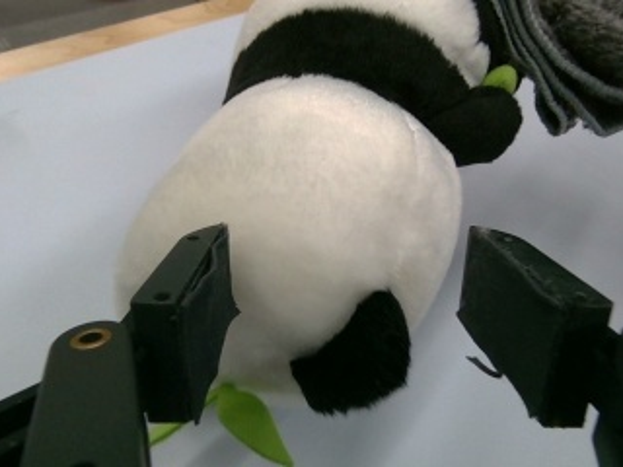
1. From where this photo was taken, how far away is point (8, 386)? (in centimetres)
17.9cm
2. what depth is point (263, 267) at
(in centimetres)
13.4cm
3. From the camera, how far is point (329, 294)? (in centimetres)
13.3cm
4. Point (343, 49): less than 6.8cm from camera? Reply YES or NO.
NO
